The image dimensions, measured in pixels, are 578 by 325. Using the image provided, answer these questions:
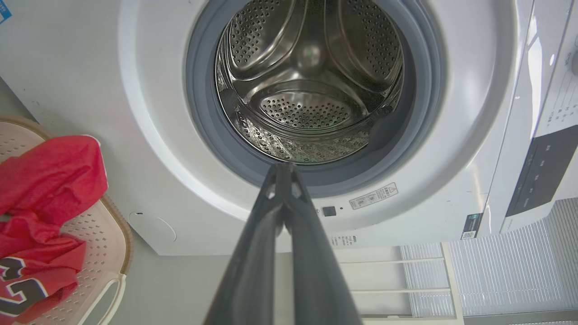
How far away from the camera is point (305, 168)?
0.44 metres

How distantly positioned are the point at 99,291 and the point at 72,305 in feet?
0.13

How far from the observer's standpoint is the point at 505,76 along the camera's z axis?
244mm

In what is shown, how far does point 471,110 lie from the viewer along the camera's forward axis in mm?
279

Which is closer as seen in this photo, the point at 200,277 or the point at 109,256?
the point at 109,256

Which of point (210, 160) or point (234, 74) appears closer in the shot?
point (210, 160)

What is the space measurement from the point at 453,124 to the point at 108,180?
588 millimetres

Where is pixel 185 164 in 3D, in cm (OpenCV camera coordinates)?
(-17.9, 1.5, 39.4)

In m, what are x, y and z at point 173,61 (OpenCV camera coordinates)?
(-0.155, -0.130, 0.300)

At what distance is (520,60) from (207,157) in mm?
440

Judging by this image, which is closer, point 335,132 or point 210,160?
point 210,160

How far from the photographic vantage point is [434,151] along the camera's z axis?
1.050 feet

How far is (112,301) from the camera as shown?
0.32 m

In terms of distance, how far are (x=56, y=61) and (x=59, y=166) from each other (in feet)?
0.49

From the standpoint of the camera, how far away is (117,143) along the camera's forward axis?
36.6cm

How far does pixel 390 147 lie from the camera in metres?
0.33

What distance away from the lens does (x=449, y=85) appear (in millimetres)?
270

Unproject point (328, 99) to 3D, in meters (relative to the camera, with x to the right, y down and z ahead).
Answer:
(0.132, -0.179, 0.697)

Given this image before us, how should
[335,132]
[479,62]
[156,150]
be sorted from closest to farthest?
[479,62] → [156,150] → [335,132]

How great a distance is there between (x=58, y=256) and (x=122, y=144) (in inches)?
7.55

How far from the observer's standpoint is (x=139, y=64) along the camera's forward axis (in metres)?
0.31

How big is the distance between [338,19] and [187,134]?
0.48 metres

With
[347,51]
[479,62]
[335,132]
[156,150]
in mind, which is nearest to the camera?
[479,62]
